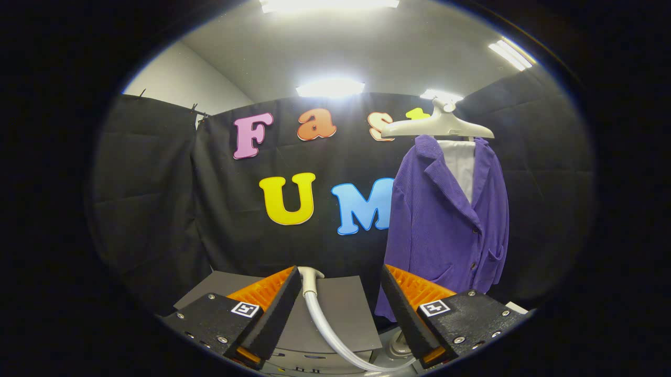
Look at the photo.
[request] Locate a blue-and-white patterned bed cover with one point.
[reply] I can't answer that: there isn't a blue-and-white patterned bed cover in the photo.
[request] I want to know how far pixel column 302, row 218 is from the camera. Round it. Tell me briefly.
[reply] The z-distance from the camera to pixel column 302, row 218 is 92 centimetres.
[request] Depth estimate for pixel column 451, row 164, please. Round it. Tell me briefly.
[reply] In this image, the depth of pixel column 451, row 164 is roughly 37 centimetres.
